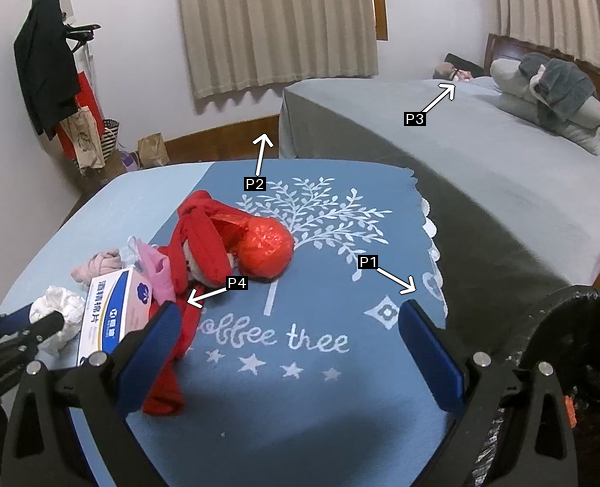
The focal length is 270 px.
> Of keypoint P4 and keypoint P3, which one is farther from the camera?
keypoint P3
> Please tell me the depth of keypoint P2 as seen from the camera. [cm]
202
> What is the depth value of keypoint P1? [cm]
21
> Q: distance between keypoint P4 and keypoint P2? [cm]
205
